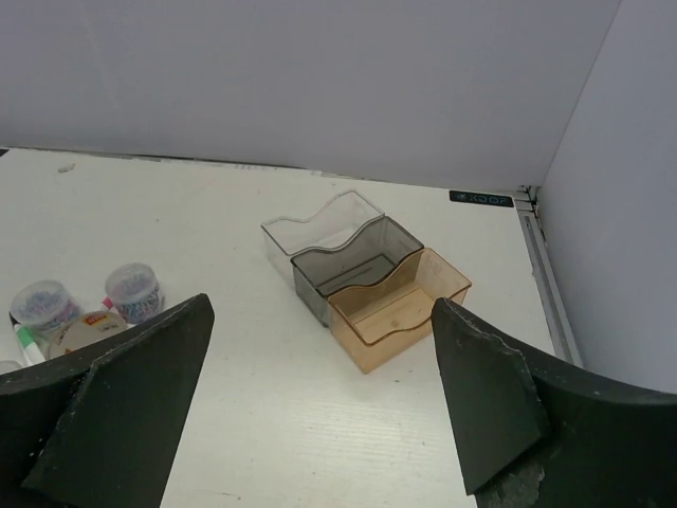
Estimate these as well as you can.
- In terms of depth, which comes first from the camera: the spot at (486,415) or the spot at (304,36)?
= spot at (486,415)
- is the spot at (426,418) further away than 8 in from cam
= yes
- what depth is the spot at (274,255) at
Use inches. No need to be exact. Digits only.
= 23
- Which is at a greater distance from the camera, the spot at (529,144) or the spot at (504,482)?
= spot at (529,144)
